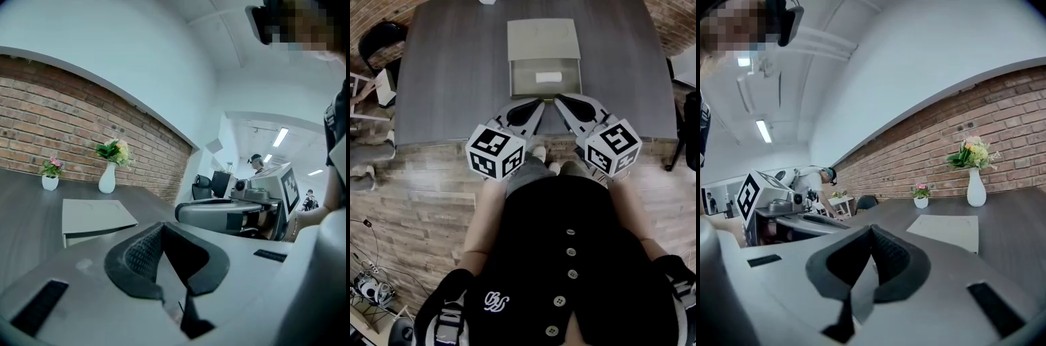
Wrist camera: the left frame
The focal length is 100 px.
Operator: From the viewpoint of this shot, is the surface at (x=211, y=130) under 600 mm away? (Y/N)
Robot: N.
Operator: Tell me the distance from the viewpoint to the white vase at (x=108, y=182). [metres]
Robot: Roughly 0.541 m.
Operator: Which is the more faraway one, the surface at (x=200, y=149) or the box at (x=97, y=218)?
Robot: the surface at (x=200, y=149)
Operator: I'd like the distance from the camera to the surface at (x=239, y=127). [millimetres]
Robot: It's about 3045 mm away.
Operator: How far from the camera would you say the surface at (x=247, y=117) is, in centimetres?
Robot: Close to 128.4 cm.
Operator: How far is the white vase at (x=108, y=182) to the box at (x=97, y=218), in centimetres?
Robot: approx 33.7 cm
